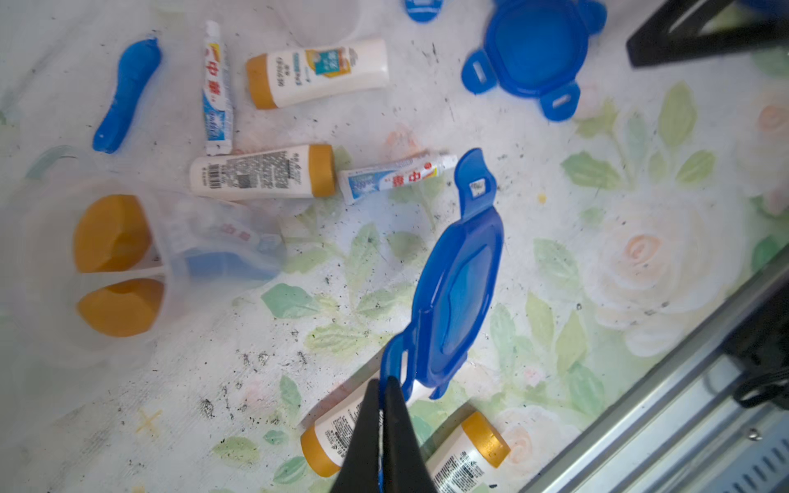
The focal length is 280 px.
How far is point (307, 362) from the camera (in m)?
0.25
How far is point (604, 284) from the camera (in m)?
0.24
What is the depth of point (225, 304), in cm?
25.3
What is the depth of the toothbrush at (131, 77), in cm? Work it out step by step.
Real size ~ 10.4 cm
Opposite edges: (97, 151), (150, 38)
Size in pixels = sqrt((150 - 97)**2 + (151 - 38)**2) = 125 px
Depth = focal length * real size / size in pixels = 280 * 10.4 / 125 = 23.3 cm
